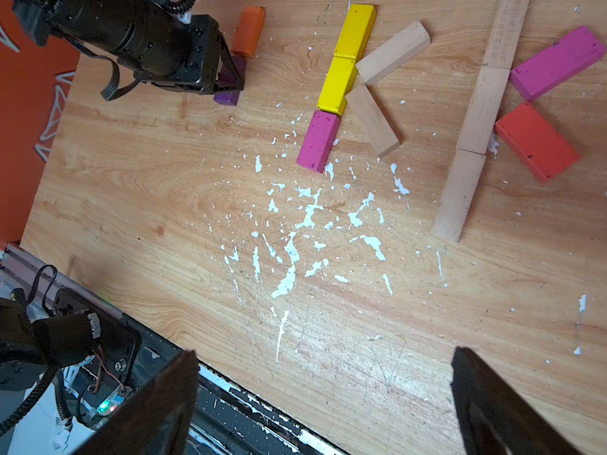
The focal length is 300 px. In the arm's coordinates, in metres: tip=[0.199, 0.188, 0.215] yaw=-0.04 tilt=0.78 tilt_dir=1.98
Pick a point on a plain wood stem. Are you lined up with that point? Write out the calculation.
Plain wood stem: at (482, 110)
Going straight down, the gripper lands at: (416, 303)
Offset right in the image ≈ 0.069 m
Offset up in the image ≈ 0.159 m
Image right, in the arm's axes = (cos(yaw), sin(yaw)) = (cos(-0.04), sin(-0.04)) = (0.999, -0.040)
Image up, in the arm's axes = (-sin(yaw), cos(yaw)) = (0.040, 0.999)
Move = offset right × image right + offset up × image up = 0.069 × (0.999, -0.040) + 0.159 × (0.040, 0.999) = (0.075, 0.156) m
New position = tip + move = (0.199, 0.188) + (0.075, 0.156) = (0.274, 0.344) m
Distance to move = √(0.075² + 0.156²) = 0.173 m
Lined up (within 0.02 m)? 0.173 ≥ 0.02, so no
